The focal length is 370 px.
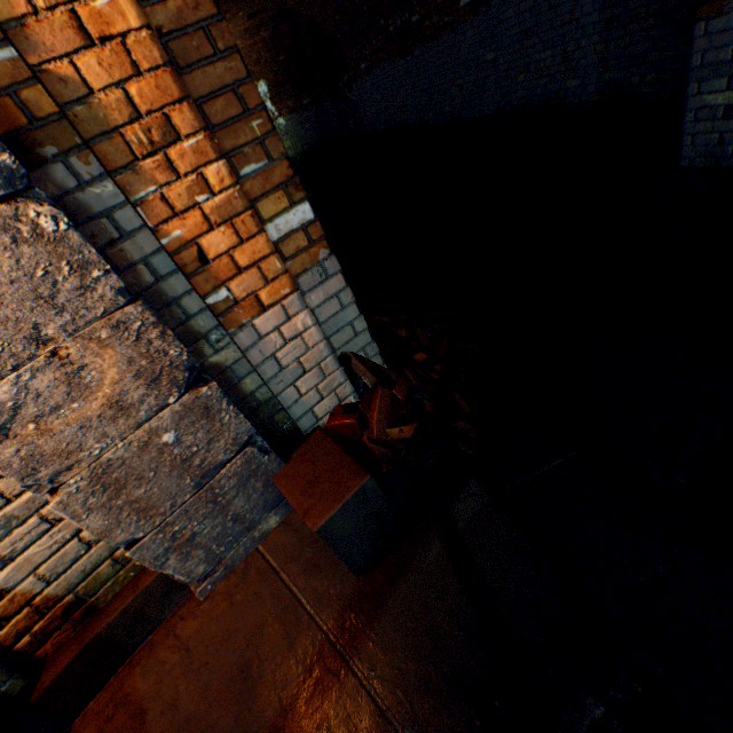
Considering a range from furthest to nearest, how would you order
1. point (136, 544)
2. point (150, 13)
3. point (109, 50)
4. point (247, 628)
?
point (247, 628)
point (136, 544)
point (150, 13)
point (109, 50)

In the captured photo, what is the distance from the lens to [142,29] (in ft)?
3.63

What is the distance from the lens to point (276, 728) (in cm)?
146

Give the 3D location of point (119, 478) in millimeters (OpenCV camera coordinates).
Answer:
(-913, 413, 1356)

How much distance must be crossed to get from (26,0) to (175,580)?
209 centimetres

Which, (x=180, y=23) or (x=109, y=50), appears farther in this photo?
(x=180, y=23)

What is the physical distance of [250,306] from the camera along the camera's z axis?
1.55 metres

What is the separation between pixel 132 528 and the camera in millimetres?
1432

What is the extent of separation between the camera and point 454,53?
20.2 feet

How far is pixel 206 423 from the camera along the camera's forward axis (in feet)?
4.95

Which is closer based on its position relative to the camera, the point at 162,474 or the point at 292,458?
the point at 162,474

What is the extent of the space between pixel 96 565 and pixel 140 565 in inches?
6.9

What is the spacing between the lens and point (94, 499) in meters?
1.32

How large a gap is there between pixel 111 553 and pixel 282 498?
29.2 inches

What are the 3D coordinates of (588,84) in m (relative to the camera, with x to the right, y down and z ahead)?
(2.64, -3.36, 4.36)

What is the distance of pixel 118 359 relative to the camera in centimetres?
126

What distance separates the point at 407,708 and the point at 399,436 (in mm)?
1165

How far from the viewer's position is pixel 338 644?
5.25 ft

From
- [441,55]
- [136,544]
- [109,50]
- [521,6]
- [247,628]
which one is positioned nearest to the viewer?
[109,50]

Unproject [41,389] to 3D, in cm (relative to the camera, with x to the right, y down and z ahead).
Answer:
(-102, 7, 115)

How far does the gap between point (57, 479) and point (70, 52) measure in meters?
1.31

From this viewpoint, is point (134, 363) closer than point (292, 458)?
Yes

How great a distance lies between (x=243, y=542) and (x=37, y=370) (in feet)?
3.73
